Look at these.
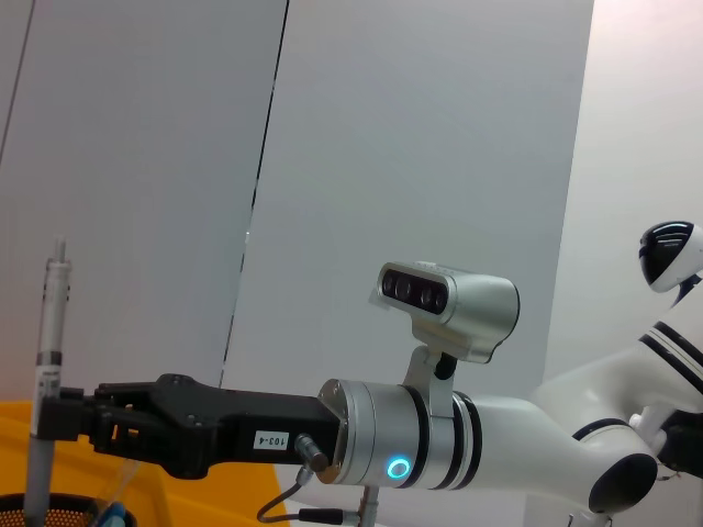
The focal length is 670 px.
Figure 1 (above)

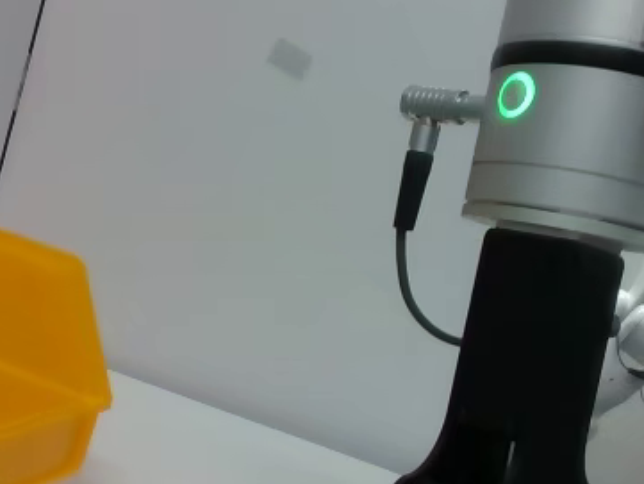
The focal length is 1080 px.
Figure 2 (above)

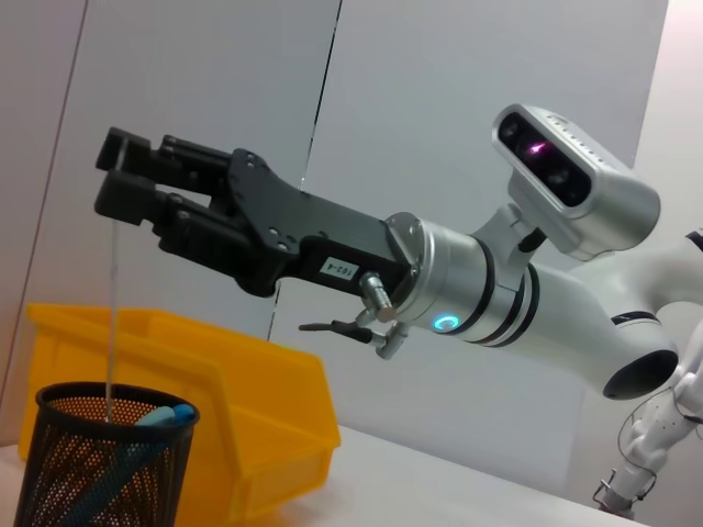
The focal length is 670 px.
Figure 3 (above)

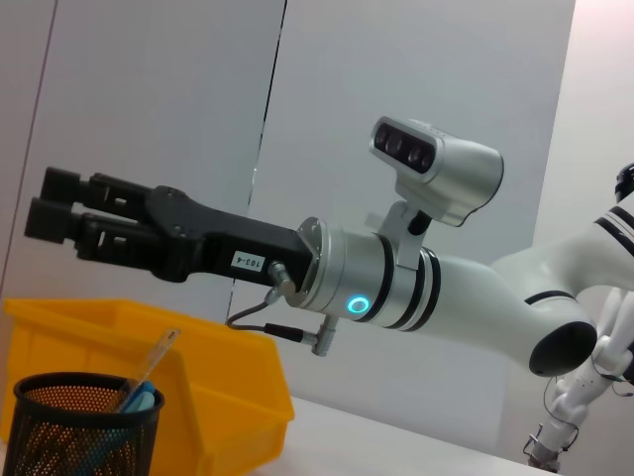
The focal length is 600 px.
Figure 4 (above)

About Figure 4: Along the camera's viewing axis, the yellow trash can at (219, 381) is 22.1 inches out.
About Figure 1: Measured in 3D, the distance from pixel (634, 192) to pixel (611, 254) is 8.8 inches.
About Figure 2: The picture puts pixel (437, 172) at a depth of 31.1 inches.
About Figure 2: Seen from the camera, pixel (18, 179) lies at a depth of 32.8 inches.
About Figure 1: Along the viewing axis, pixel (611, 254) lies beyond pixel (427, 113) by 56.3 inches.
